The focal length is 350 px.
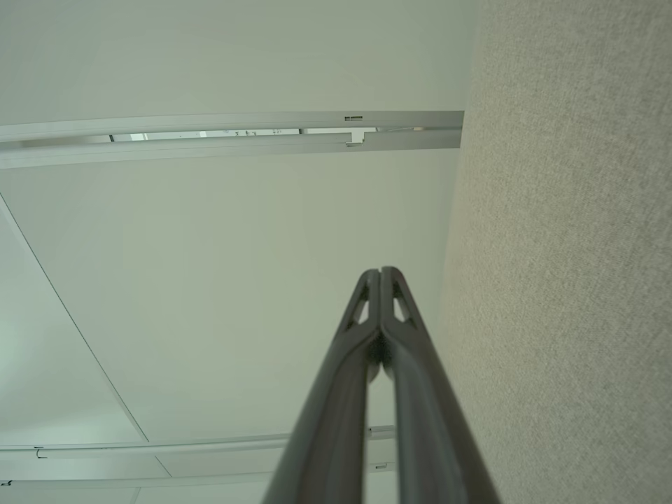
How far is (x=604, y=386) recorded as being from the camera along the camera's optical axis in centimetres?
16.4

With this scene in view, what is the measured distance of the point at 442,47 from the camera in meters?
0.60

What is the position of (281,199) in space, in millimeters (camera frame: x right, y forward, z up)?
(-110, 740, 111)

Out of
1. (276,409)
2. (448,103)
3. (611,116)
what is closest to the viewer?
(611,116)

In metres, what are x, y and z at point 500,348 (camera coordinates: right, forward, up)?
(0.145, 0.289, -0.084)

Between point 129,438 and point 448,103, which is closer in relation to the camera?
point 448,103

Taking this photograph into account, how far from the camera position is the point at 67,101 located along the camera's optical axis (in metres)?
0.66

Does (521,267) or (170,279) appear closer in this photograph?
(521,267)

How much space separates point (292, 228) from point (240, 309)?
0.25m

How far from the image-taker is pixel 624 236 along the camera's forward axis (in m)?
0.14

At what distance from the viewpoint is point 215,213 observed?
755mm

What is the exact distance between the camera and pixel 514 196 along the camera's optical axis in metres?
0.24

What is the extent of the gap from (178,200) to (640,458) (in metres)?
0.78

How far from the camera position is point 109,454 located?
3.748 ft

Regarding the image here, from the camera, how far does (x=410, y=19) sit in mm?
580

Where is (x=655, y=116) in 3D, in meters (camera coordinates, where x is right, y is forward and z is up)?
(0.129, 0.124, 0.055)

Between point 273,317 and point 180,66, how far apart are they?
0.56 meters

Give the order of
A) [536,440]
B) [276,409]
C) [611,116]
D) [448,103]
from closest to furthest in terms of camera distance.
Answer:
[611,116], [536,440], [448,103], [276,409]

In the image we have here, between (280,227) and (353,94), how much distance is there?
1.017 ft

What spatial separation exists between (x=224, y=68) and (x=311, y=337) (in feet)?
2.07

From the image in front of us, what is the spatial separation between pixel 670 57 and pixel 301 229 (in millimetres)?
687

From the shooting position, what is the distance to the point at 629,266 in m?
0.14

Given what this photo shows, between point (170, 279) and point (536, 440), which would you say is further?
point (170, 279)
